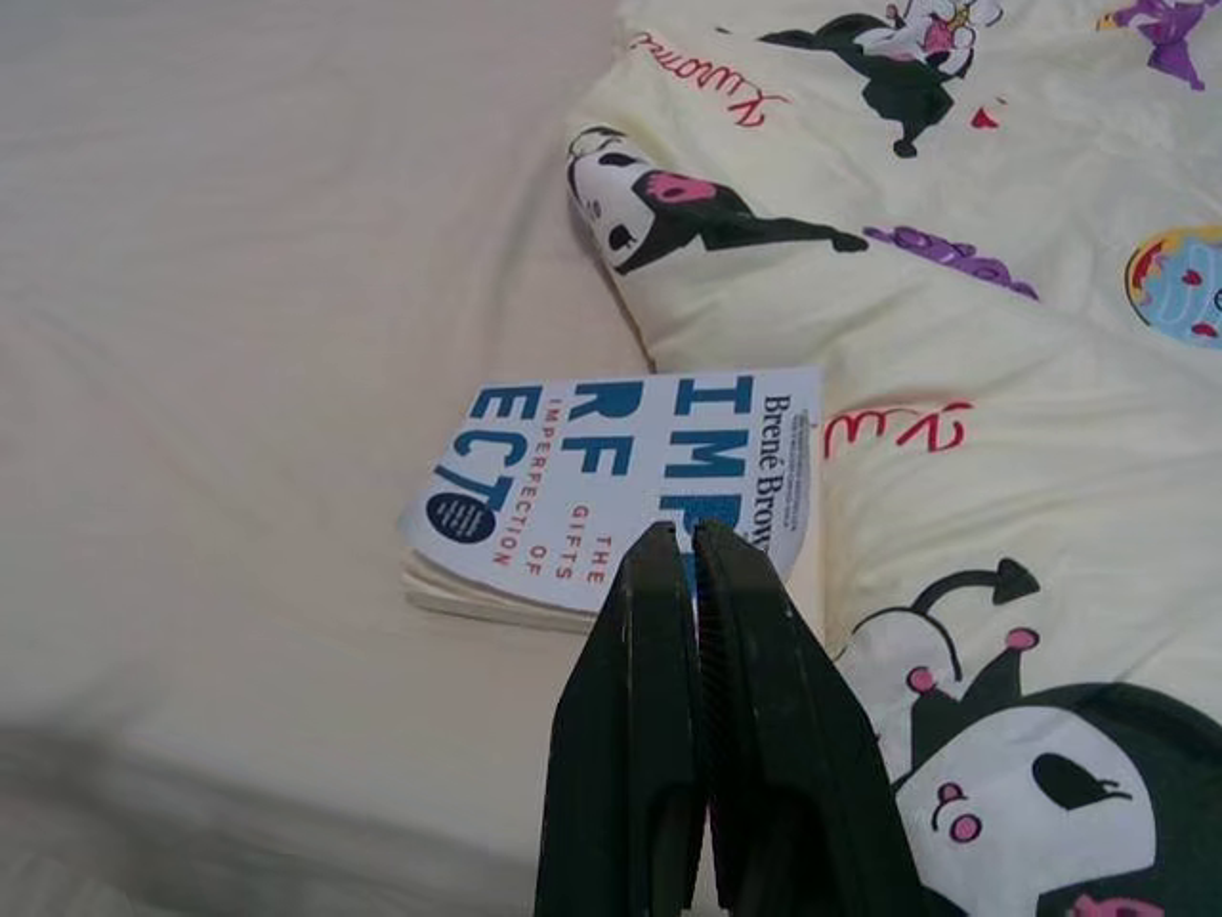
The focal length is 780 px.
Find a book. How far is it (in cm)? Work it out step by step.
Position in the image: (554, 476)
Endpoints: (403, 515), (813, 492)
Apparent span = √((813 - 403)² + (515 - 492)²) = 411 px
Physical span ≈ 19.0 cm
Distance = focal length × physical span / apparent span = 780 × 19.0 / 411 = 36.1 cm
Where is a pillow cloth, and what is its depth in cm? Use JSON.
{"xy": [1020, 440], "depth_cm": 34.3}
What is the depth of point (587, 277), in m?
0.52
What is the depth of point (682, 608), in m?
0.09
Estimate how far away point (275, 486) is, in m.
0.41
